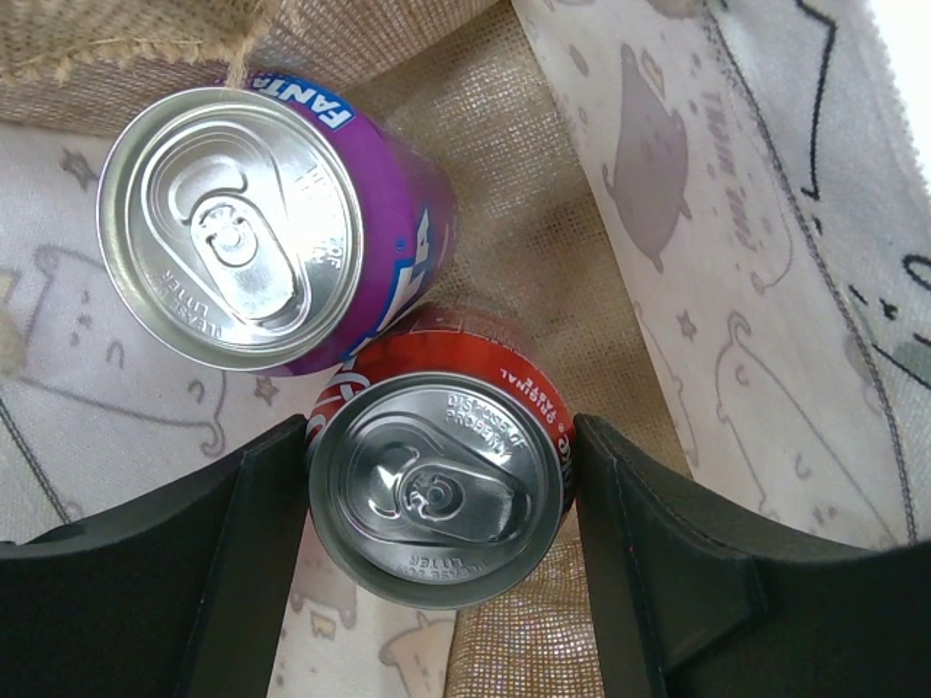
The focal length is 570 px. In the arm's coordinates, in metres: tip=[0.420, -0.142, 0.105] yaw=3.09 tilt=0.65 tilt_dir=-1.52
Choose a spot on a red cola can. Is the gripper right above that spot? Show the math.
Red cola can: at (441, 435)
Where the gripper would land: (443, 427)
Gap right in the picture: about 0.004 m
Gap up in the picture: about 0.011 m
Picture right, in the arm's axes = (cos(yaw), sin(yaw)) = (cos(3.09), sin(3.09)) = (-0.999, 0.052)
Picture up, in the arm's axes = (-sin(yaw), cos(yaw)) = (-0.052, -0.999)
Move = gap right * picture right + gap up * picture up = 0.004 * (-0.999, 0.052) + 0.011 * (-0.052, -0.999) = (-0.005, -0.011) m
Target = tip + move = (0.420, -0.142) + (-0.005, -0.011) = (0.415, -0.153) m
Distance to move = sqrt((-0.005)^2 + (-0.011)^2) = 0.012 m
Lined up (within 0.02 m)? 0.012 < 0.02, so yes
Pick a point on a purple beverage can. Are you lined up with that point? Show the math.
Purple beverage can: at (272, 226)
Where the gripper would land: (443, 427)
Gap right in the picture: about -0.028 m
Gap up in the picture: about 0.052 m
Picture right, in the arm's axes = (cos(yaw), sin(yaw)) = (cos(3.09), sin(3.09)) = (-0.999, 0.052)
Picture up, in the arm's axes = (-sin(yaw), cos(yaw)) = (-0.052, -0.999)
Move = gap right * picture right + gap up * picture up = -0.028 * (-0.999, 0.052) + 0.052 * (-0.052, -0.999) = (0.025, -0.053) m
Target = tip + move = (0.420, -0.142) + (0.025, -0.053) = (0.445, -0.195) m
Distance to move = sqrt(0.025^2 + (-0.053)^2) = 0.059 m
Lined up (within 0.02 m)? 0.059 >= 0.02, so no
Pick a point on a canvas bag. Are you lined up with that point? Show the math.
Canvas bag: at (473, 90)
Where the gripper would land: (443, 427)
Gap right in the picture: about 0.003 m
Gap up in the picture: about 0.098 m
Picture right, in the arm's axes = (cos(yaw), sin(yaw)) = (cos(3.09), sin(3.09)) = (-0.999, 0.052)
Picture up, in the arm's axes = (-sin(yaw), cos(yaw)) = (-0.052, -0.999)
Move = gap right * picture right + gap up * picture up = 0.003 * (-0.999, 0.052) + 0.098 * (-0.052, -0.999) = (-0.008, -0.098) m
Target = tip + move = (0.420, -0.142) + (-0.008, -0.098) = (0.412, -0.240) m
Distance to move = sqrt((-0.008)^2 + (-0.098)^2) = 0.098 m
Lined up (within 0.02 m)? 0.098 >= 0.02, so no
